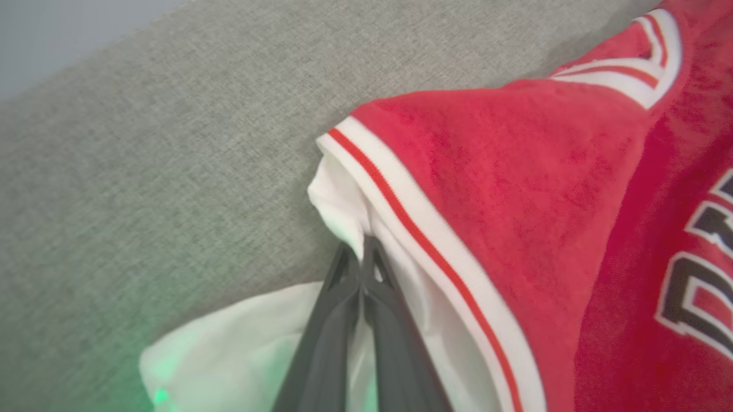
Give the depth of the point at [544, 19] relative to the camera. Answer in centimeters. 17.3 centimeters
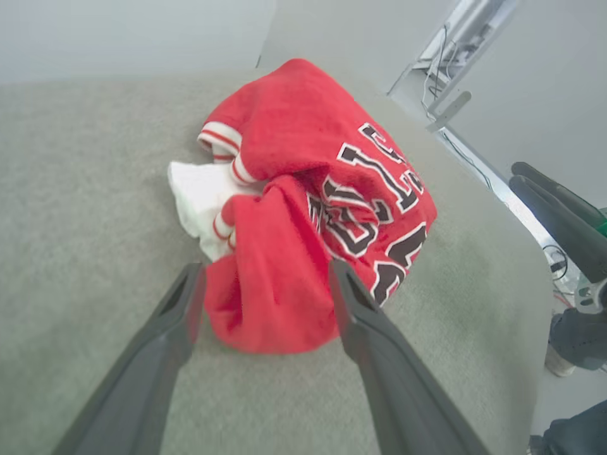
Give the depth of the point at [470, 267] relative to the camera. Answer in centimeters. 34.8 centimeters
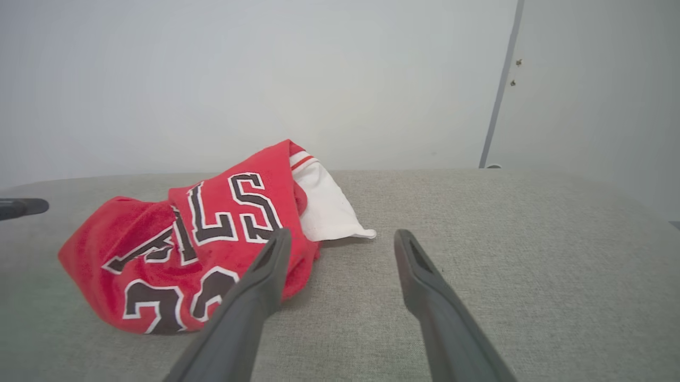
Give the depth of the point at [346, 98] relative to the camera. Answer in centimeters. 50.0 centimeters
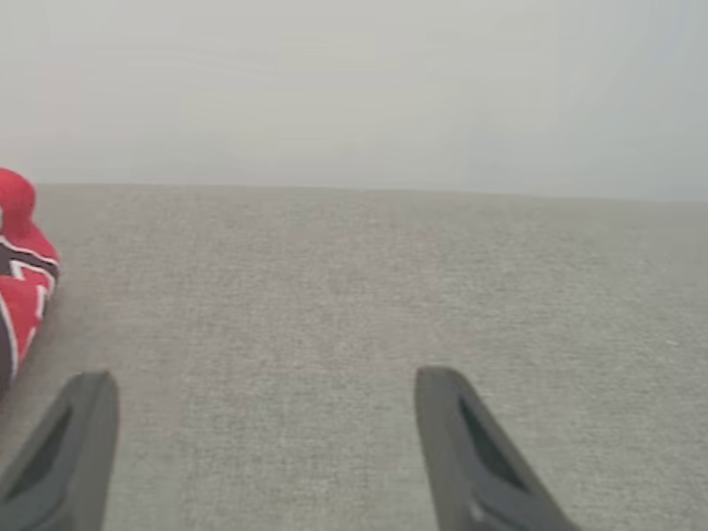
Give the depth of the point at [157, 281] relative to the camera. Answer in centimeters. 34.1 centimeters
